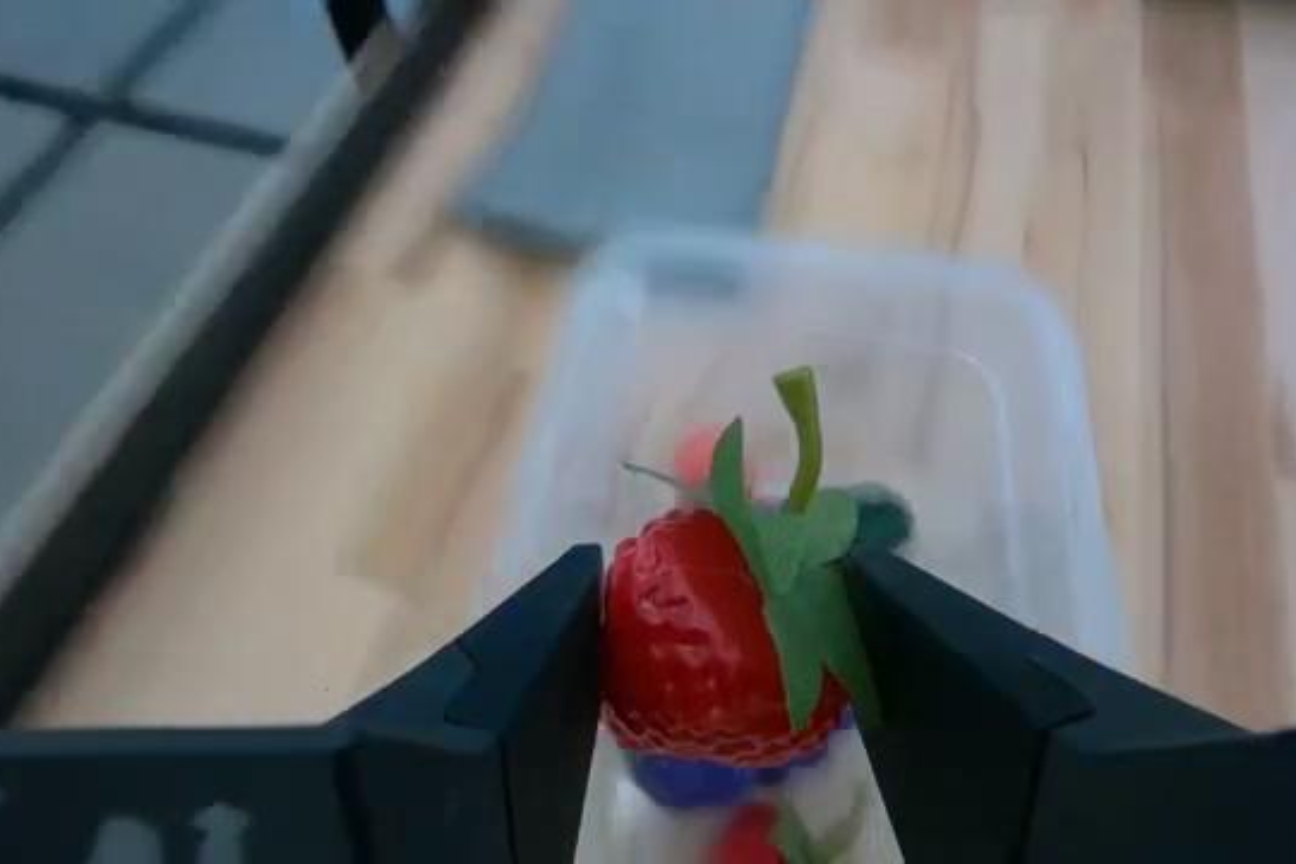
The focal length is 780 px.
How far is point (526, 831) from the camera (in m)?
0.064
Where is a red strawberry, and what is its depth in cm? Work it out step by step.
Pixel: (692, 661)
Edges: (616, 556), (767, 766)
Span in the image = sqrt((767 - 616)^2 + (766 - 556)^2) = 259 px
True span: about 3.1 cm
Distance from the camera = focal length * true span / span in the image = 780 * 3.1 / 259 = 9.3 cm
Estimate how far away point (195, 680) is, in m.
0.247
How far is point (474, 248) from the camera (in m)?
0.338
